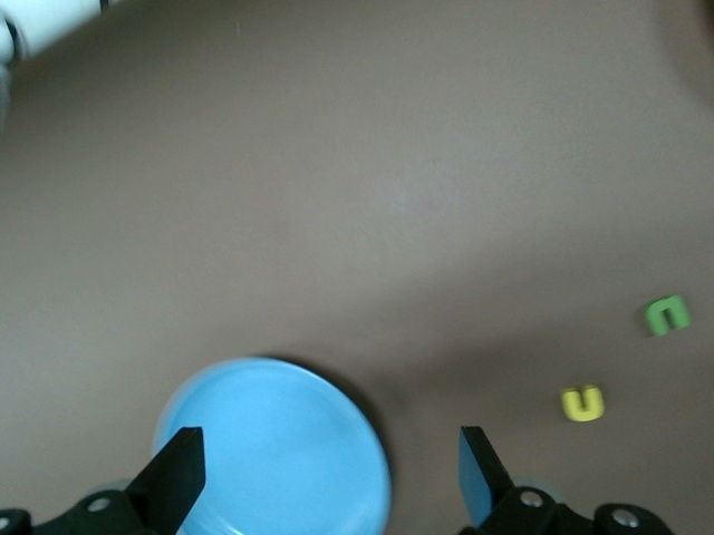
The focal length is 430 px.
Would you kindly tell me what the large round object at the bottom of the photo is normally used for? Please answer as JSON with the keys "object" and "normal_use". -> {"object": "blue plate", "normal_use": "holding or serving food"}
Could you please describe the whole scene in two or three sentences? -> A robot gripper's two black fingers reach in from the bottom of the view over a plain grey-brown surface. A round blue plate lies partly behind the left finger, and two small letter-shaped pieces, one green and one yellow, lie to the right. Part of a white, tube-like object with dark bands shows in the top left corner.
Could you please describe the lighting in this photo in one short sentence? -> The lighting is soft and rather dim, with gentle shadows across the surface.
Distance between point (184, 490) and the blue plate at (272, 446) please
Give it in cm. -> 24.6cm
